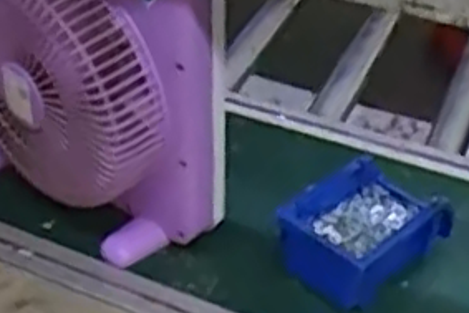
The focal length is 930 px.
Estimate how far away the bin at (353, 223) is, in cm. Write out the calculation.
Opposite edges: (326, 300), (444, 198)
Real size: about 15.0 cm
Size in pixels = sqrt((444 - 326)^2 + (300 - 198)^2) = 156 px
Distance from the camera = focal length * real size / size in pixels = 930 * 15.0 / 156 = 89.4 cm
